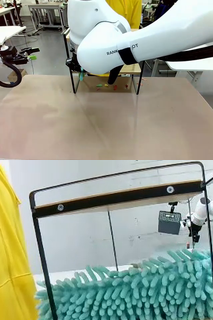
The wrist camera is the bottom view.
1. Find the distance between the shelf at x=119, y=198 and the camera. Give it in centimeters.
The shelf at x=119, y=198 appears at a camera distance of 32.1 cm.
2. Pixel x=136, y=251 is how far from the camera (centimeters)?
Looking through the camera, pixel x=136, y=251 is about 364.0 cm away.
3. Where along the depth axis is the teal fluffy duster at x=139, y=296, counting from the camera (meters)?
Measured from the camera, the teal fluffy duster at x=139, y=296 is 0.336 m away.
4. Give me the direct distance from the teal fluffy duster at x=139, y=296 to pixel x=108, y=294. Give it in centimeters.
The direct distance between the teal fluffy duster at x=139, y=296 and pixel x=108, y=294 works out to 3.9 cm.
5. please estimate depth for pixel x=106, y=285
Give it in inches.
Pixel x=106, y=285 has a depth from the camera of 13.7 in.
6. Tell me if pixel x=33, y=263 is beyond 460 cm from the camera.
no
